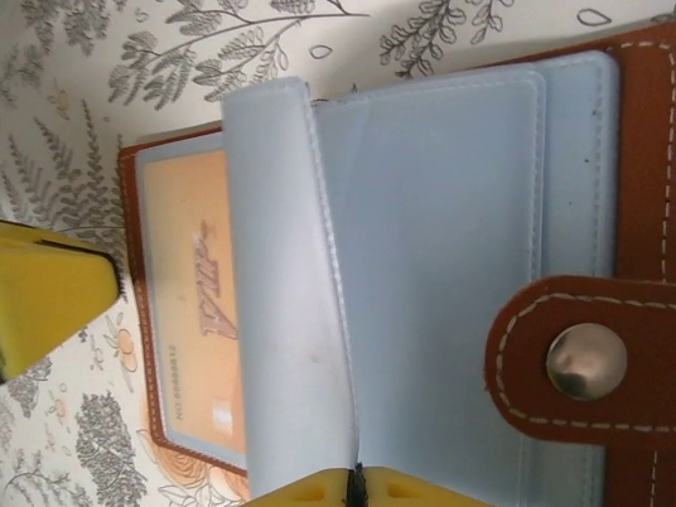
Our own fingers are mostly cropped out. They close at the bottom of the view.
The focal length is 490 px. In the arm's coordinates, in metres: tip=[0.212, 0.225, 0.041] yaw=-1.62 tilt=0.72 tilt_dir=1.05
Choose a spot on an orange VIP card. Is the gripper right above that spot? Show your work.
Orange VIP card: pixel (192, 356)
Spot straight below the gripper: (411, 451)
Error right in the image ≈ -0.075 m
Error up in the image ≈ 0.012 m
Image right, in the arm's axes = (cos(yaw), sin(yaw)) = (cos(-1.62), sin(-1.62)) = (-0.049, -0.999)
Image up, in the arm's axes = (-sin(yaw), cos(yaw)) = (0.999, -0.049)
Move = error right × image right + error up × image up = -0.075 × (-0.049, -0.999) + 0.012 × (0.999, -0.049) = (0.016, 0.074) m
Target = tip + move = (0.212, 0.225) + (0.016, 0.074) = (0.228, 0.299) m
Length of the move = √(0.016² + 0.074²) = 0.076 m
Lined up (within 0.02 m)? 0.076 ≥ 0.02, so no
